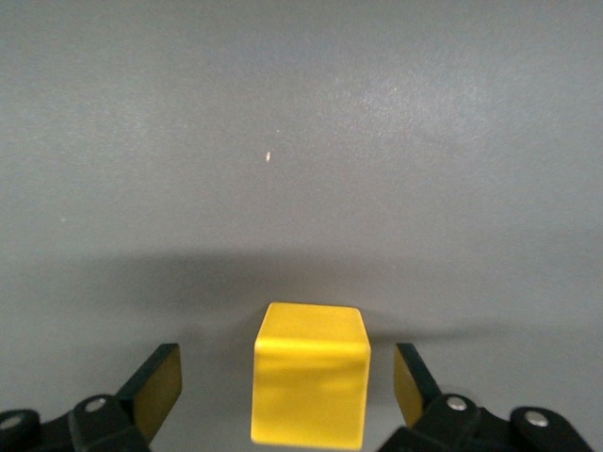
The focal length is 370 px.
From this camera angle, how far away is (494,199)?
189mm

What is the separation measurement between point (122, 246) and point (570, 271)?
9.46 inches

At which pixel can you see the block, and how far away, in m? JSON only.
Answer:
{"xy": [311, 386], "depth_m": 0.152}

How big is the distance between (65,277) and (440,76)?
0.226 metres

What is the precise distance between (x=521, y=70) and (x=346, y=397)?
7.07 inches

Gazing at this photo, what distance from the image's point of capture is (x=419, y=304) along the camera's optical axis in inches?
7.73

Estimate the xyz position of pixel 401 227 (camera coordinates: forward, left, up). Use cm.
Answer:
(19.2, -5.1, 0.0)

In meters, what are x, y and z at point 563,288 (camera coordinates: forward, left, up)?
(0.194, -0.139, -0.033)

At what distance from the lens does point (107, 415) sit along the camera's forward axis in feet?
0.327

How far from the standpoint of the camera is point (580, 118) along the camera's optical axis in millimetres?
184

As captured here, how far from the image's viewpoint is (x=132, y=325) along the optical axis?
201 mm

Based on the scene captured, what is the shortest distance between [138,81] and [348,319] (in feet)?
0.529

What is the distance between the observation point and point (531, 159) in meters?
0.187

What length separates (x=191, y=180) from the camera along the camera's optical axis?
19.1cm

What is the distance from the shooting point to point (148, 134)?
0.189 meters
